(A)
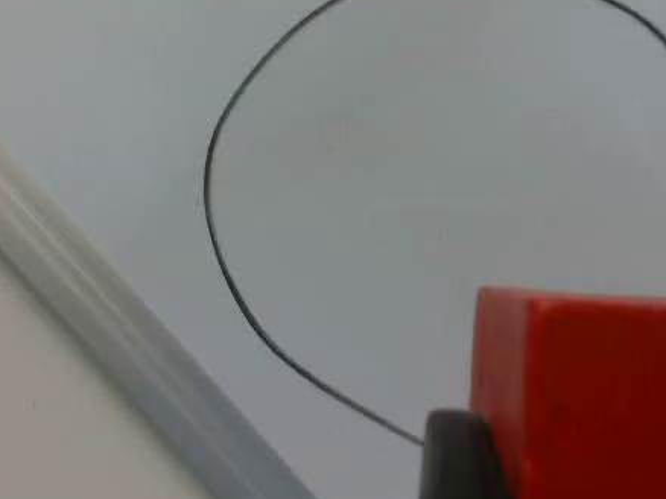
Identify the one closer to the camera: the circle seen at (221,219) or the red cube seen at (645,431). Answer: the red cube
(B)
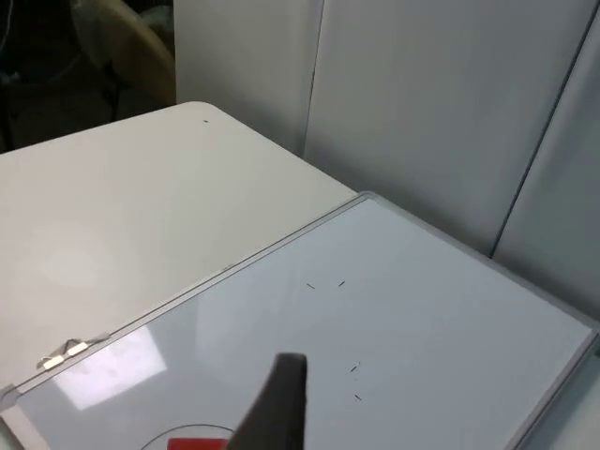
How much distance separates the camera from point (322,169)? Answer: 104.4 cm
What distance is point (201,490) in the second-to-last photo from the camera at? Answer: 22.9 cm
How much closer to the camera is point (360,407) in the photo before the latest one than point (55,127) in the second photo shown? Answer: 209.3 cm
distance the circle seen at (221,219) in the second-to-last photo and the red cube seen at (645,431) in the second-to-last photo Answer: 14.0 cm
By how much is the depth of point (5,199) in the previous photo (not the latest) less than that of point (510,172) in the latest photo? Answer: 54.6 cm
